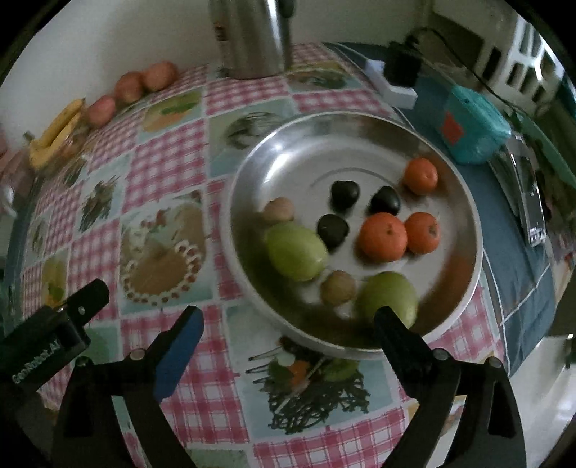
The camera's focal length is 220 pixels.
Pixel column 111, row 154 is how far from the camera? Answer in cm. Return JSON.

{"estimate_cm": 26.0}

Of pixel column 325, row 163 and pixel column 268, row 350, which has the smaller depth? Return JSON.

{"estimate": "pixel column 268, row 350"}

please estimate depth for pixel column 272, row 139
Answer in cm. Return JSON.

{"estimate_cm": 19.5}

what's the gap in depth from pixel column 381, row 244 to pixel column 382, row 80
Answer in cm. Return JSON.

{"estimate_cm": 8.3}

How far is pixel column 325, row 163 to pixel column 111, row 154? Answer in cm. Return JSON.

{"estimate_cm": 34.6}

Where along the depth axis is pixel column 413, row 208, counting from the camera? Answer in cm. Return JSON.

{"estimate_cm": 19.2}

